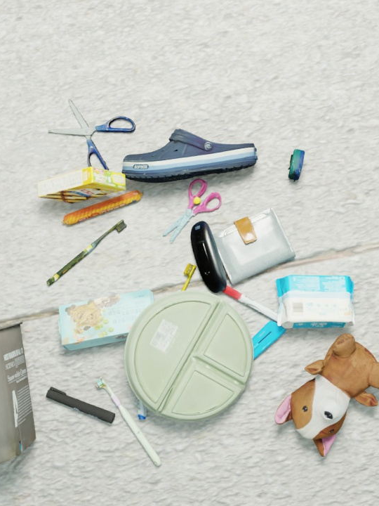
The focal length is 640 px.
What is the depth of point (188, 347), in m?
1.103
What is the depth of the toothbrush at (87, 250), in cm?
121.0
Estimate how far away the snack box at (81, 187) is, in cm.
115.9
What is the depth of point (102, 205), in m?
1.204
